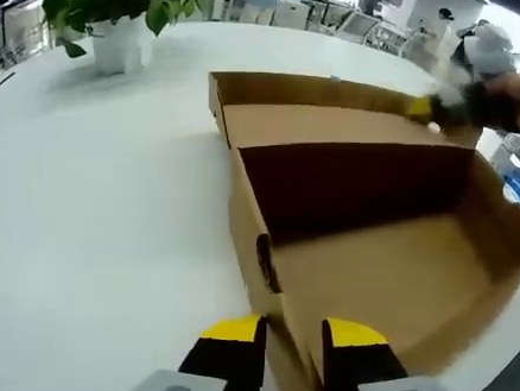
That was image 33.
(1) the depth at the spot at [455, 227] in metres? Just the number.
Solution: 0.224
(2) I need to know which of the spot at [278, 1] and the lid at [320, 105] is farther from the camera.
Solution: spot at [278, 1]
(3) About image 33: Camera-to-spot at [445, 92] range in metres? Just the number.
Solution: 0.227
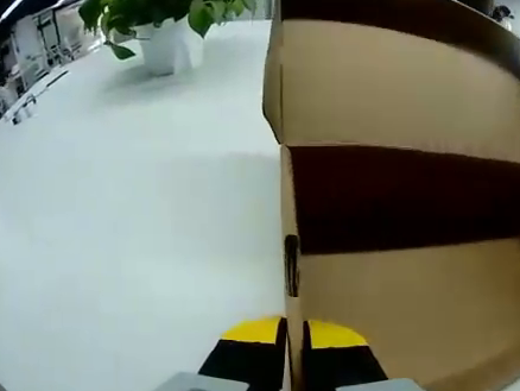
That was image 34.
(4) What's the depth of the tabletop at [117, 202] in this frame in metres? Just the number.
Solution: 0.246
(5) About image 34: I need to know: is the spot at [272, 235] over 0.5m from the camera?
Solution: No
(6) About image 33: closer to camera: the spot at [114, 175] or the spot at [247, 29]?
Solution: spot at [114, 175]
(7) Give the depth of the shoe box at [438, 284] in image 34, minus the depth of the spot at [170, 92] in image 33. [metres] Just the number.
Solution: -0.224
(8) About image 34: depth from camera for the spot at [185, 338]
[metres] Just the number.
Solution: 0.158
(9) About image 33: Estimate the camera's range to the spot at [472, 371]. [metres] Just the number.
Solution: 0.125
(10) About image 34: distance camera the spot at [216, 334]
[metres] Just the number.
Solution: 0.160
